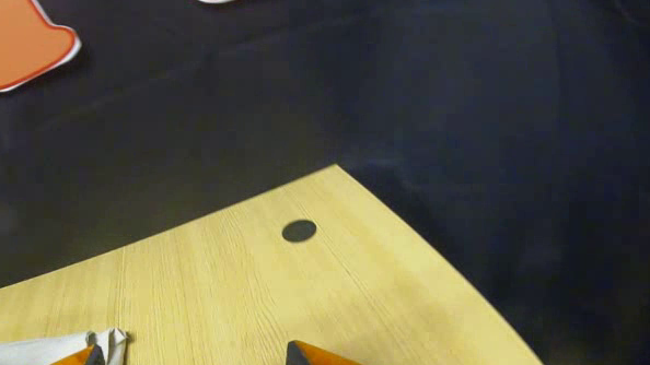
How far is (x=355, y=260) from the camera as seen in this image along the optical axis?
1.467 ft

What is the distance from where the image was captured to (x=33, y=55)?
293 mm

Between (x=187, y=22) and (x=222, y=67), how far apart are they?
8.7cm

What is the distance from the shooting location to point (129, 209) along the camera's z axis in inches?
19.40

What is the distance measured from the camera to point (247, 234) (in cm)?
52.8

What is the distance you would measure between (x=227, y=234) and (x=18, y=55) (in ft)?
1.425

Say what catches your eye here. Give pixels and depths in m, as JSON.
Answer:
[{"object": "wooden table", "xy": [250, 313], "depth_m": 0.385}]

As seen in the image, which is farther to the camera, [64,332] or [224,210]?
[224,210]

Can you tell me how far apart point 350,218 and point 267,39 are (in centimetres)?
31.2

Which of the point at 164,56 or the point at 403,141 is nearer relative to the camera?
the point at 164,56

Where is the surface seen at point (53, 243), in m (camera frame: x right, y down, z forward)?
(-0.454, 0.119, 0.454)

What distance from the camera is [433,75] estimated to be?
1.798 feet

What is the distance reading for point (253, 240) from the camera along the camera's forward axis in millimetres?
509

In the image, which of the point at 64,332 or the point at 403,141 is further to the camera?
the point at 403,141

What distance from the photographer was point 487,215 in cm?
66.0

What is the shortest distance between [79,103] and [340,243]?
41.7 centimetres

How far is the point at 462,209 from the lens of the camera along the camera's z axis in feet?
2.218

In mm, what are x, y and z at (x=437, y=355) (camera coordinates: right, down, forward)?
(132, 187, 306)
